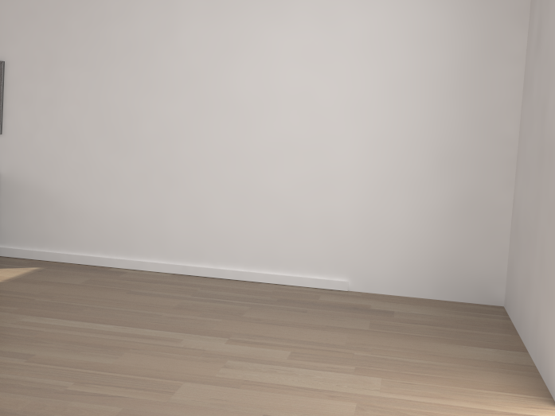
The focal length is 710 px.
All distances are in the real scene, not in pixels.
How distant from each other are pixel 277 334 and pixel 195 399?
0.95m

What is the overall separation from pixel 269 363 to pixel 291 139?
1863mm

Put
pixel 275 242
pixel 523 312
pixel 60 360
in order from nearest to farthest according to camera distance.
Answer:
pixel 60 360 < pixel 523 312 < pixel 275 242

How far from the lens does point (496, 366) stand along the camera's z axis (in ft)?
10.8

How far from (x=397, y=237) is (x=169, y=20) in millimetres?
2094

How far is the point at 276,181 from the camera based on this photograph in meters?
4.68

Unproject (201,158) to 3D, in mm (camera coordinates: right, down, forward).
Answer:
(-508, -333, 4762)

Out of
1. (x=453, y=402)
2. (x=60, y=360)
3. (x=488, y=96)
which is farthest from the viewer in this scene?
(x=488, y=96)

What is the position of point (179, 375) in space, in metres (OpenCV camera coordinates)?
(-0.40, 0.69, 2.95)

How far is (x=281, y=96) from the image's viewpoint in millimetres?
4618

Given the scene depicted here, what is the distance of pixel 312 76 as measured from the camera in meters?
4.57

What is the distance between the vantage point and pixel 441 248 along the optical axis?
4.52 metres

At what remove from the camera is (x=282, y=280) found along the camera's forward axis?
4.72 m

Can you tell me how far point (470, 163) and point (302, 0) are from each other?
1.51 meters

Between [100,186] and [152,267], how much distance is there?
2.18 feet

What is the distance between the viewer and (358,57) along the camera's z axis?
4.50m

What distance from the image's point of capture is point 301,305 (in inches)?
166

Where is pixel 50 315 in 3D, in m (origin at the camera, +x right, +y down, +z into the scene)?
(-1.16, 0.55, 3.71)

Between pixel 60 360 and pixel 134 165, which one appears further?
pixel 134 165

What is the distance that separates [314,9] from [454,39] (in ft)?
2.99

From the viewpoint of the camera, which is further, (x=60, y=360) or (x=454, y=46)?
(x=454, y=46)

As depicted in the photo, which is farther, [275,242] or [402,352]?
[275,242]

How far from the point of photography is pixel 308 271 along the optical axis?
185 inches
